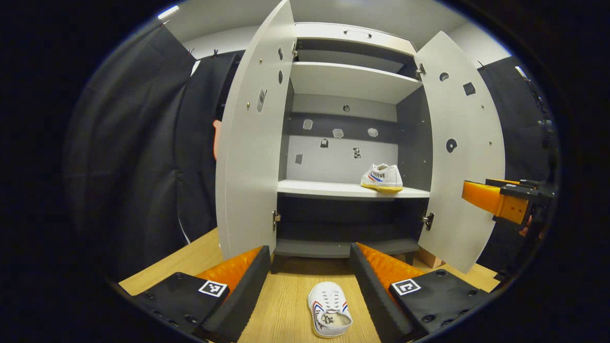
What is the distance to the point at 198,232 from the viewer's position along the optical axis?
0.830 metres

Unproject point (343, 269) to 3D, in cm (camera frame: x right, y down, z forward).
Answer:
(12.7, 37.2, 45.6)

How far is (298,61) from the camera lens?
0.570 metres

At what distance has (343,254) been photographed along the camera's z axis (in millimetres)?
387

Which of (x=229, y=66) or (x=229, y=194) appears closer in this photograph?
(x=229, y=194)

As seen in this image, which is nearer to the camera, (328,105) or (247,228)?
(247,228)

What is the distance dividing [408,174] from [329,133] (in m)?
0.359

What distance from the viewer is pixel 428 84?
0.351 metres

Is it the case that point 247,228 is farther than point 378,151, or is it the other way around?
point 378,151

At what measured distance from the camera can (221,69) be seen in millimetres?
844

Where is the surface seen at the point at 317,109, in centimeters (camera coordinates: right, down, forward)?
(5.2, -28.9, 63.0)

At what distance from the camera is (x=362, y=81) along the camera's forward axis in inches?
19.05

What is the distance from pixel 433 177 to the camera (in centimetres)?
37.1

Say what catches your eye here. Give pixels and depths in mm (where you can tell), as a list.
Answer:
- shoe cabinet (348,83): 514 mm
- wooden floor (283,313)

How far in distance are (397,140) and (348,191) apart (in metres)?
0.410

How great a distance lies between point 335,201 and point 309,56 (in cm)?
71.6

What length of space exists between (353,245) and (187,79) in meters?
1.355

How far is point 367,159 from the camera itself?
25.44 inches
